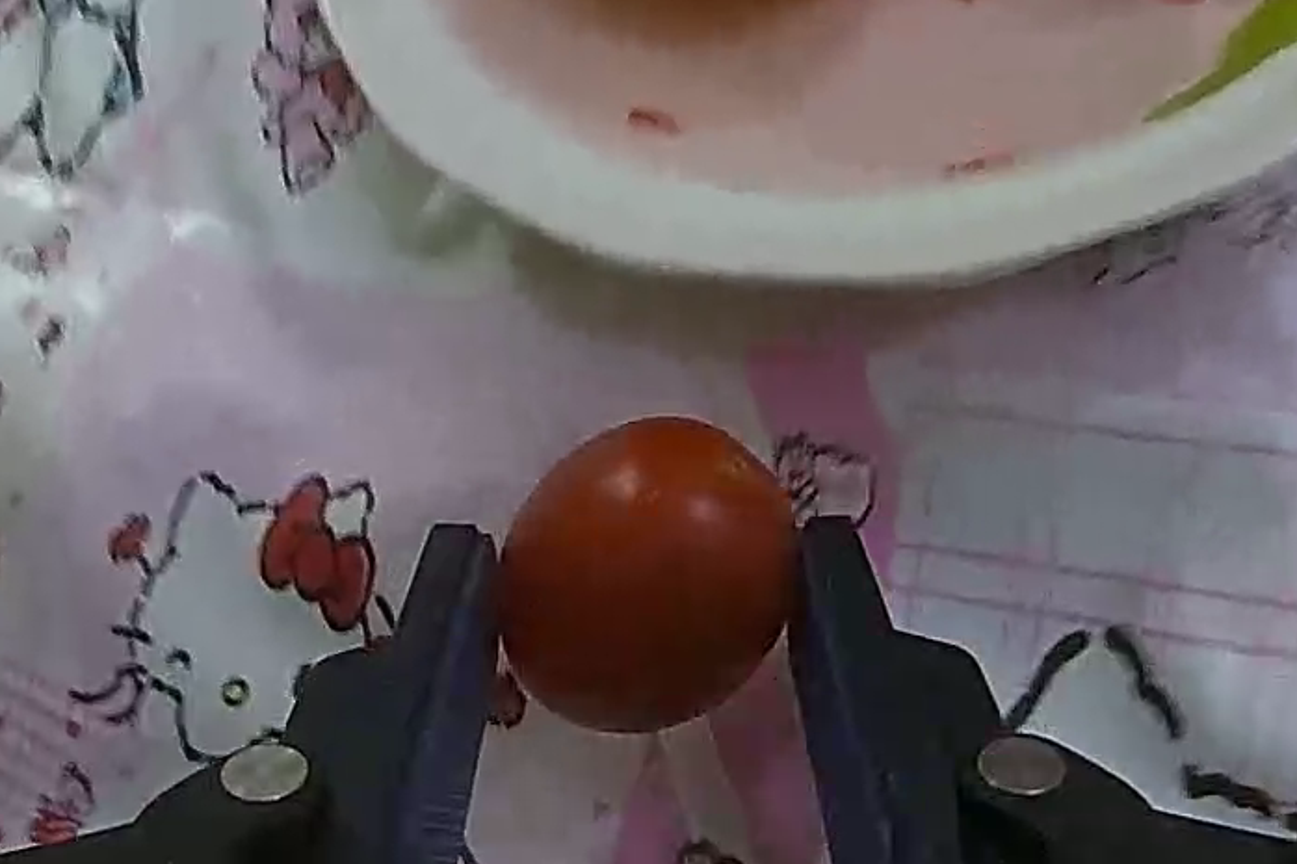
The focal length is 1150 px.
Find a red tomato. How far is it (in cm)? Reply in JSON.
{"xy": [643, 571], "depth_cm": 11.3}
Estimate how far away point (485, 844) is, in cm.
14.2
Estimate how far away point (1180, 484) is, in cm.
12.3
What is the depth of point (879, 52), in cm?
15.9
